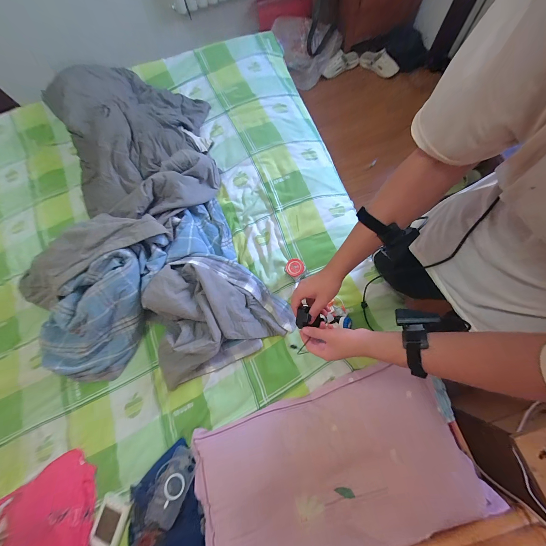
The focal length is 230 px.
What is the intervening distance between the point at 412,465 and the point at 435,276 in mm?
517

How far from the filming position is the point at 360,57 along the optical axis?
167.7cm

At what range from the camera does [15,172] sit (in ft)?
3.409

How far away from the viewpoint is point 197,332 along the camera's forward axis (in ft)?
2.404

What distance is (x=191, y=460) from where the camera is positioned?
0.685 meters

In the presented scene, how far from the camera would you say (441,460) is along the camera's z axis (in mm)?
631

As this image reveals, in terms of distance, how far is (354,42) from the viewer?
5.459ft

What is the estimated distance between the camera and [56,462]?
732mm

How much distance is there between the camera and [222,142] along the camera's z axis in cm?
105.7

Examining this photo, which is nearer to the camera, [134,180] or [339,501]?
[339,501]

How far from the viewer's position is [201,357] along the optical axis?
2.422ft

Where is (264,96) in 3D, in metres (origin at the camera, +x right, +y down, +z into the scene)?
(-0.040, -0.839, 1.109)

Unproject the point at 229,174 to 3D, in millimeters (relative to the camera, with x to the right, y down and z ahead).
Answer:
(-189, -430, 1018)

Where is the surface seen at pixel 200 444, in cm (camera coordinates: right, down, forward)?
(-21.7, 51.1, 69.3)

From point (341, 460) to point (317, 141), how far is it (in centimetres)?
119.1

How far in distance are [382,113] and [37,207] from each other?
209.6 centimetres

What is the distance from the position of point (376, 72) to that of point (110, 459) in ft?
8.390

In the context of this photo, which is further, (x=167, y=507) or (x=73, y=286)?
(x=73, y=286)

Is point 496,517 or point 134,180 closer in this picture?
point 496,517

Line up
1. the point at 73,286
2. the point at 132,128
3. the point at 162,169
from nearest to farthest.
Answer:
1. the point at 73,286
2. the point at 162,169
3. the point at 132,128

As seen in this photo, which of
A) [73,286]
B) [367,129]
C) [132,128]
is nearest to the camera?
[73,286]

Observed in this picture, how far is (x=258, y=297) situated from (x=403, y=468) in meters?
0.622

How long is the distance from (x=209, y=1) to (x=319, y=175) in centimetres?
123.4
